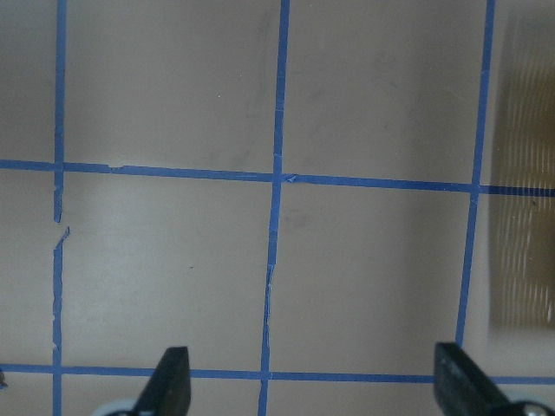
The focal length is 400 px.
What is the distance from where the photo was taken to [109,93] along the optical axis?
0.441 m

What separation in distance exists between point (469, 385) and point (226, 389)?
0.420 meters

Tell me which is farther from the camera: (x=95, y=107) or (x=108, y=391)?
(x=108, y=391)

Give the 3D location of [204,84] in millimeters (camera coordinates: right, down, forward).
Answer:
(-82, -138, 446)

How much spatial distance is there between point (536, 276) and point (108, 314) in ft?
1.691

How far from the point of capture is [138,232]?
458 millimetres

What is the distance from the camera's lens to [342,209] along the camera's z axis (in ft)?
1.542

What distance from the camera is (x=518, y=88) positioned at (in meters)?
0.467

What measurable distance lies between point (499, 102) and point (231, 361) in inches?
17.31

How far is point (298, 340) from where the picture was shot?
1.589 ft

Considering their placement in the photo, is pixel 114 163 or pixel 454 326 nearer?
pixel 114 163

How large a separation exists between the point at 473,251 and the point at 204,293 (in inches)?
12.84

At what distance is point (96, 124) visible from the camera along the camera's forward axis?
17.47 inches

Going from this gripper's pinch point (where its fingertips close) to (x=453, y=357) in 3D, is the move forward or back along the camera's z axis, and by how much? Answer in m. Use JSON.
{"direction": "back", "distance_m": 0.029}

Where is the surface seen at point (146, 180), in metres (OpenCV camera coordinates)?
(-0.148, -0.032, 0.453)

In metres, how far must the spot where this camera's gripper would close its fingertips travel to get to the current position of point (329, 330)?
0.340

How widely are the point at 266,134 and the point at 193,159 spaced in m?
0.087

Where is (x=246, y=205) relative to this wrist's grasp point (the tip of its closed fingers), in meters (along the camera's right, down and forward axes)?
(-0.049, -0.062, 0.303)

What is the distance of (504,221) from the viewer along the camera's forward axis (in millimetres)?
483

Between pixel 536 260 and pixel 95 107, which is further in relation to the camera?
pixel 536 260

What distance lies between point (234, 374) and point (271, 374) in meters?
0.045

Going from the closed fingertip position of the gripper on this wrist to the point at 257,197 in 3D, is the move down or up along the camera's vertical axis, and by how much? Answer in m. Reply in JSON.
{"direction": "up", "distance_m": 0.072}

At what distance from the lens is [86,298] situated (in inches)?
18.18

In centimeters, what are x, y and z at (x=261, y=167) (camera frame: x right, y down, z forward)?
(-2.0, -4.8, 45.9)

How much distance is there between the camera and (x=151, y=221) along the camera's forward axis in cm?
45.8
